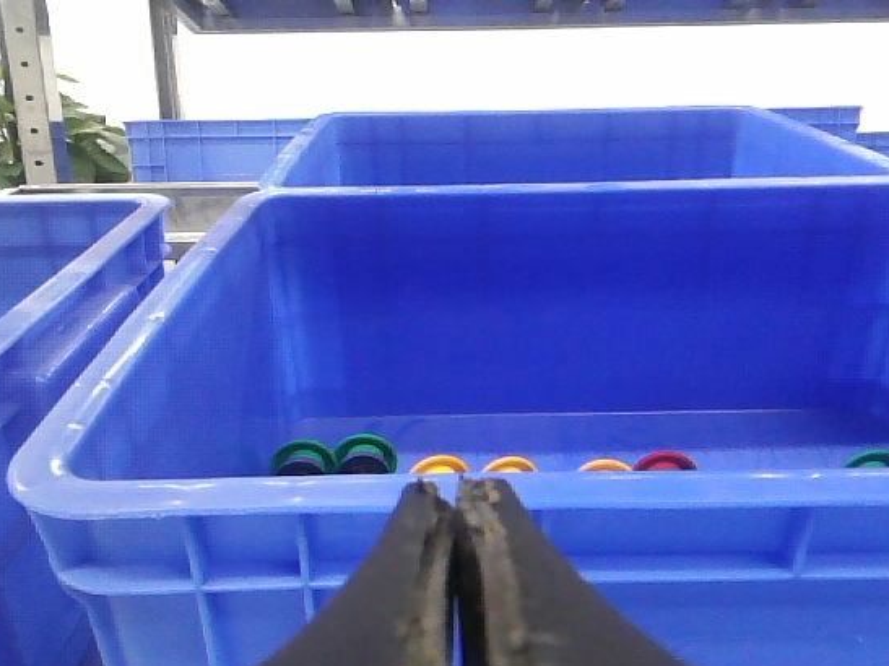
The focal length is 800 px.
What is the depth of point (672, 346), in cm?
52.6
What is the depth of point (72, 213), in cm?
48.0
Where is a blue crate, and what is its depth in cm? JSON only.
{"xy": [629, 145], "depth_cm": 77.2}
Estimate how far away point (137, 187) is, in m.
1.10
